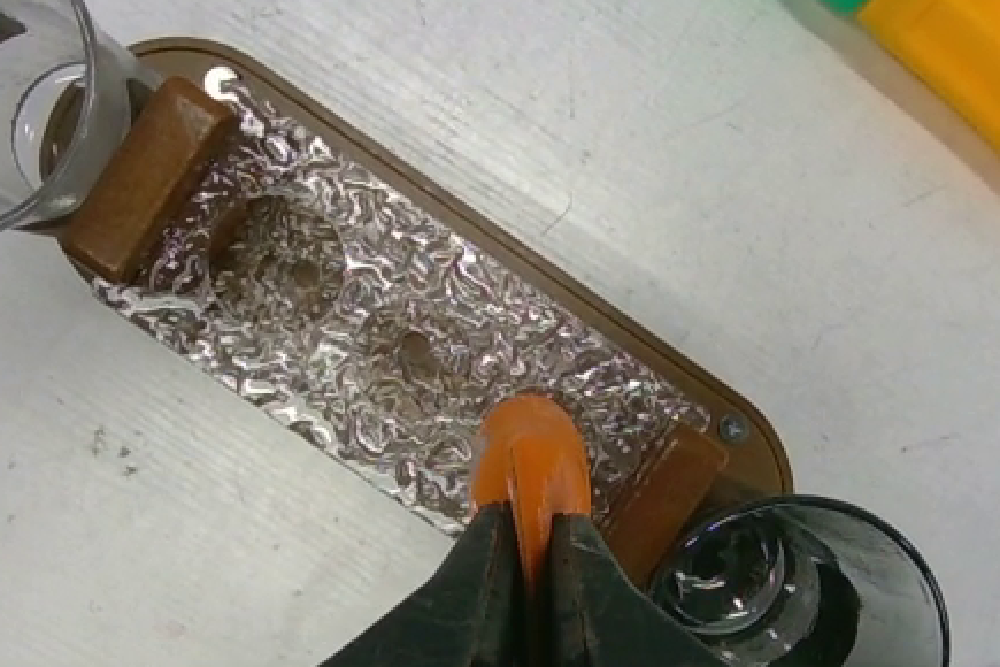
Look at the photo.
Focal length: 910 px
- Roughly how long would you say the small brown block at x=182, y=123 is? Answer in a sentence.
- In the real world, the longest dimension of the small brown block at x=182, y=123 is about 2.2 inches.
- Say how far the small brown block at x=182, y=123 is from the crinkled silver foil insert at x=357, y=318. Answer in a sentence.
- Measured point to point, the small brown block at x=182, y=123 and the crinkled silver foil insert at x=357, y=318 are 2.8 inches apart.
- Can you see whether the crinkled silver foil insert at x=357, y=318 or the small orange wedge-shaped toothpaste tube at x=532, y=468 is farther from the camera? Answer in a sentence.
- Ranking the crinkled silver foil insert at x=357, y=318 and the small orange wedge-shaped toothpaste tube at x=532, y=468 by depth, the farther comes out as the crinkled silver foil insert.
